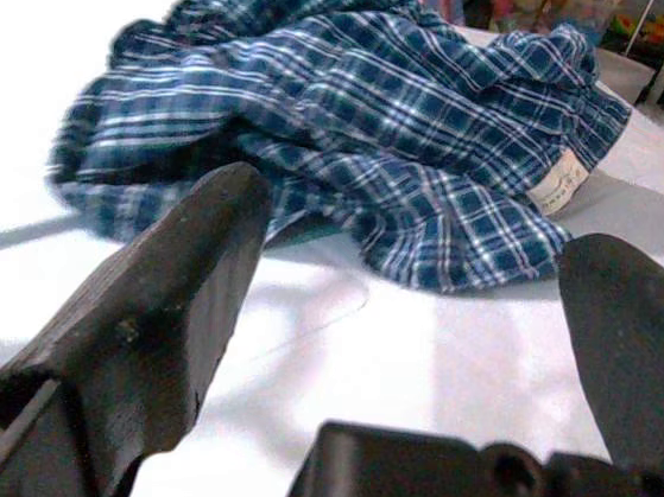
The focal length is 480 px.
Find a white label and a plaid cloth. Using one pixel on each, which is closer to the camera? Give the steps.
White label: at (558, 186), depth ~ 26.4 cm
Plaid cloth: at (392, 128), depth ~ 24.0 cm
Comparison: 24.0 < 26.4
Answer: plaid cloth
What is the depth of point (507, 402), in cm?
18.2
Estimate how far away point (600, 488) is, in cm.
5.6
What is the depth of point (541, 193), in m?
0.261
